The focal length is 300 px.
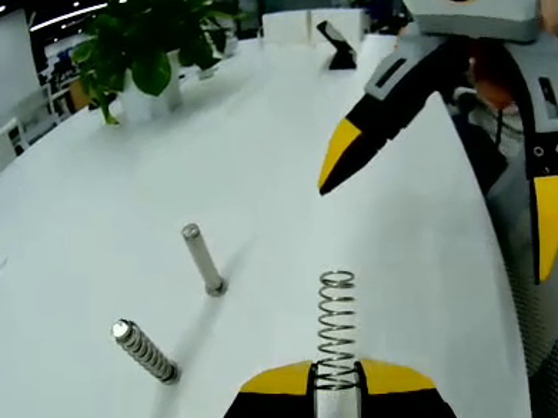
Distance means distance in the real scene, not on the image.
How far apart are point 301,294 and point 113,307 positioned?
0.161 metres

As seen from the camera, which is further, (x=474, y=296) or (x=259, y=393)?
(x=474, y=296)

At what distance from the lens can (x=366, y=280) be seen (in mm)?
209

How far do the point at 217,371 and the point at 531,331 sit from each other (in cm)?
22.6

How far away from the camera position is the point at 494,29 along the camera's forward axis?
111 mm

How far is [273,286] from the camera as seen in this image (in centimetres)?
21.9

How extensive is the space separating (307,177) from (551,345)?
28.2cm

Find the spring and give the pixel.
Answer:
[337,327]

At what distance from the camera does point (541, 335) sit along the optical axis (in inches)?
5.59

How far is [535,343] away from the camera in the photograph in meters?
0.143

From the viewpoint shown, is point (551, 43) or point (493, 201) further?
point (493, 201)

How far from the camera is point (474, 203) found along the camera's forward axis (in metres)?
0.253

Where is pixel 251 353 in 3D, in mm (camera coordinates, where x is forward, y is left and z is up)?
(178, 20, -91)

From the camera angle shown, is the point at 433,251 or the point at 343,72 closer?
the point at 433,251

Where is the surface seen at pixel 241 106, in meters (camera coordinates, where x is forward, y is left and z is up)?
(0.554, 0.075, 0.195)

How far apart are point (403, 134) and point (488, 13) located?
0.289 metres

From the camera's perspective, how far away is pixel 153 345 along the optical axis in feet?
0.512

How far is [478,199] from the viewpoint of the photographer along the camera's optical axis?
257mm
